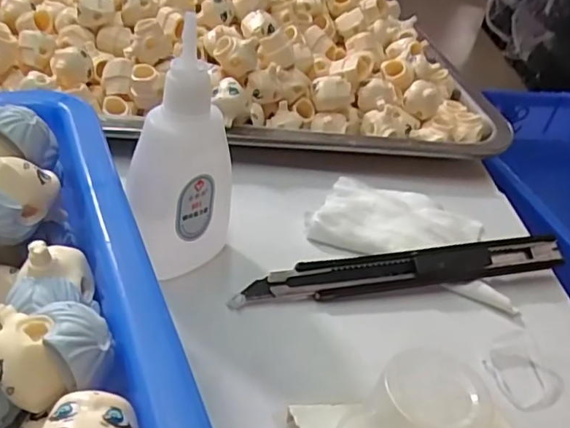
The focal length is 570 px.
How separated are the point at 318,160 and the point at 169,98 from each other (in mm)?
135

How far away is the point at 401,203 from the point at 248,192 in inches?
2.96

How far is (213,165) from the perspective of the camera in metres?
0.209

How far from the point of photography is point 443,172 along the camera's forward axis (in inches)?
13.04

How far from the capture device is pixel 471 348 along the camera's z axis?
0.733 feet

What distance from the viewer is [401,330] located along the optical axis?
22.7cm

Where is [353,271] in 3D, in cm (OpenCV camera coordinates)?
(2.8, 2.4, 23.4)

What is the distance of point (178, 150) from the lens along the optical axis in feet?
0.635

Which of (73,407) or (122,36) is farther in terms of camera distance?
(122,36)

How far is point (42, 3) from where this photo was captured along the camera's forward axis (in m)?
0.335

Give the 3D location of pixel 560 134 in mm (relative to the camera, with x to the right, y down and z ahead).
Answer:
(360, -104, 782)

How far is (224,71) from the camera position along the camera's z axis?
0.309 metres

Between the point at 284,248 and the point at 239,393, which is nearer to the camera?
the point at 239,393

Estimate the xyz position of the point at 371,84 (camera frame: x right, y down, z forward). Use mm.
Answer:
(49, -73, 331)

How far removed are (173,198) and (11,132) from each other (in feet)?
0.199

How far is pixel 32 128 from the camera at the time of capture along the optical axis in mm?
164

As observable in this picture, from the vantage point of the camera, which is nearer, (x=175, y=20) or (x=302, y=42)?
(x=175, y=20)

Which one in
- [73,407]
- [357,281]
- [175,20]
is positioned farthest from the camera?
[175,20]

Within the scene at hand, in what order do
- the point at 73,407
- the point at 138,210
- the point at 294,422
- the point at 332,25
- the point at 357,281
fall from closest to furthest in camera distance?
the point at 73,407, the point at 294,422, the point at 138,210, the point at 357,281, the point at 332,25

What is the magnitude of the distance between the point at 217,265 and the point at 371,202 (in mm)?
85

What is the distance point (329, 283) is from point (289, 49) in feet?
0.502

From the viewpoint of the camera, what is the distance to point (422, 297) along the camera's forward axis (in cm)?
24.3

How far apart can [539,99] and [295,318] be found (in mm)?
642
